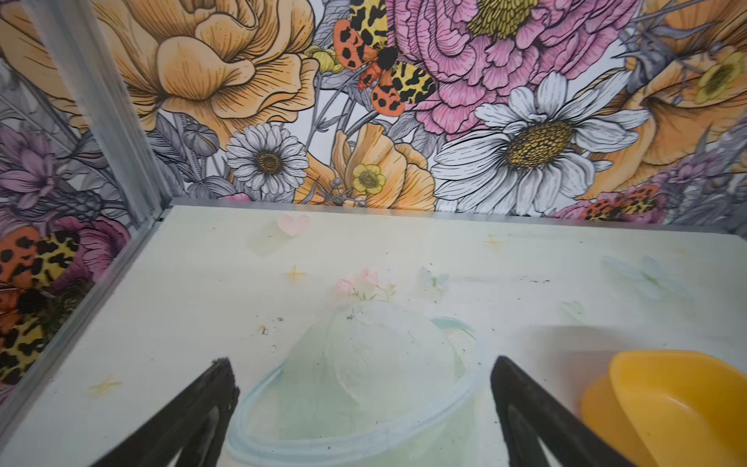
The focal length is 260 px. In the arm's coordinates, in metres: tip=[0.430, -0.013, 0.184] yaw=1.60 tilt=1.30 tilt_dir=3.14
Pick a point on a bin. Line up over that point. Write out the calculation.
Bin: at (666, 396)
Going straight down, the gripper lands at: (341, 466)
Offset right in the picture ≈ 0.361 m
Offset up in the picture ≈ 0.059 m
Picture right, in the arm's axes = (cos(yaw), sin(yaw)) = (cos(1.60), sin(1.60)) = (-0.029, 1.000)
Picture up, in the arm's axes = (-sin(yaw), cos(yaw)) = (-1.000, -0.029)
Move = offset right × picture right + offset up × picture up = 0.361 × (-0.029, 1.000) + 0.059 × (-1.000, -0.029) = (-0.069, 0.359) m
Goal = tip + move = (0.430, -0.013) + (-0.069, 0.359) = (0.361, 0.346) m
Distance to move = √((-0.069)² + 0.359²) = 0.366 m
Already lined up (within 0.02 m)? 0.366 ≥ 0.02, so no
